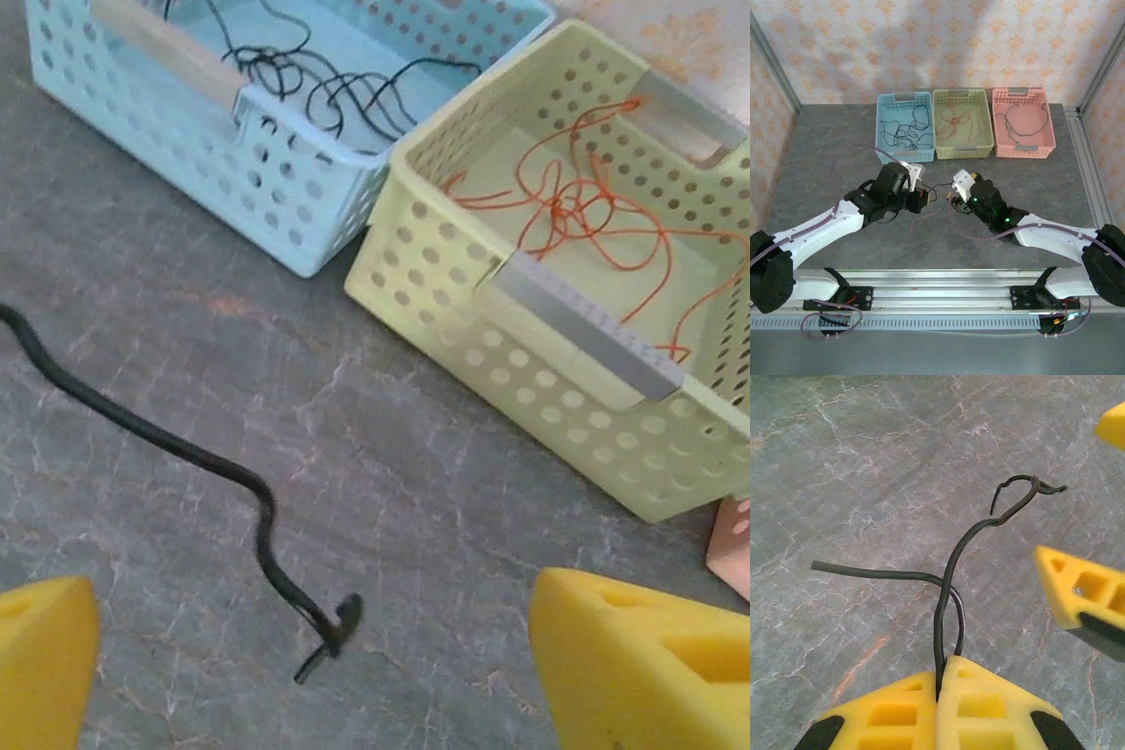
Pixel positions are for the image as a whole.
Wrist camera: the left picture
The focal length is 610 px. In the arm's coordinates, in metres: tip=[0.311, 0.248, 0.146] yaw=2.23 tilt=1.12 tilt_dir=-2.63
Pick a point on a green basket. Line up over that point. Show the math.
Green basket: pixel (553, 407)
Spot straight below the gripper: (189, 713)
Offset right in the picture ≈ 0.146 m
Offset up in the picture ≈ 0.126 m
Picture right, in the arm's axes = (cos(yaw), sin(yaw)) = (cos(2.23), sin(2.23)) = (-0.612, 0.790)
Picture up, in the arm's axes = (-sin(yaw), cos(yaw)) = (-0.790, -0.612)
Move = offset right × picture right + offset up × picture up = 0.146 × (-0.612, 0.790) + 0.126 × (-0.790, -0.612) = (-0.189, 0.038) m
New position = tip + move = (0.311, 0.248) + (-0.189, 0.038) = (0.122, 0.286) m
Length of the move = √((-0.189)² + 0.038²) = 0.193 m
Lined up before moving (within 0.02 m)? 0.193 ≥ 0.02, so no
